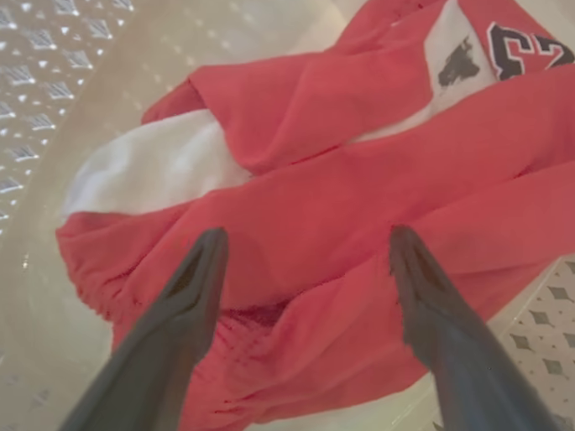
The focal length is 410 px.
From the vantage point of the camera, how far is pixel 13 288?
0.167 m

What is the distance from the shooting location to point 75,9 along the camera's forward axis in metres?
0.121

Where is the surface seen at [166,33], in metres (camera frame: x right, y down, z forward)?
(-0.044, -0.067, 0.150)

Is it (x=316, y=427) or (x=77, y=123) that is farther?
(x=316, y=427)

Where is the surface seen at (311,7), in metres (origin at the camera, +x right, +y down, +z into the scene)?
(0.009, -0.081, 0.156)

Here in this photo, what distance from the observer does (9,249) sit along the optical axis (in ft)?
0.532

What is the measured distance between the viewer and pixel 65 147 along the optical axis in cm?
15.4

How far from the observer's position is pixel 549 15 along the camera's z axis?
137mm

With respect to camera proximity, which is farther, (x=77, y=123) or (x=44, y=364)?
(x=44, y=364)

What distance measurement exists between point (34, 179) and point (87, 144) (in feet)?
0.073

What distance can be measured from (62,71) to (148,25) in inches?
1.29

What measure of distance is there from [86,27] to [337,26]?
88 mm

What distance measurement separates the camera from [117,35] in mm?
139

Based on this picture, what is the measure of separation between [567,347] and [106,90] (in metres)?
0.189

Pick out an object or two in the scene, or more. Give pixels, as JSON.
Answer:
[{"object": "red clothing", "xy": [374, 178]}]

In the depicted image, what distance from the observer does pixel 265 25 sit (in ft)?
0.515

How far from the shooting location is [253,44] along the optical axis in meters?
0.159
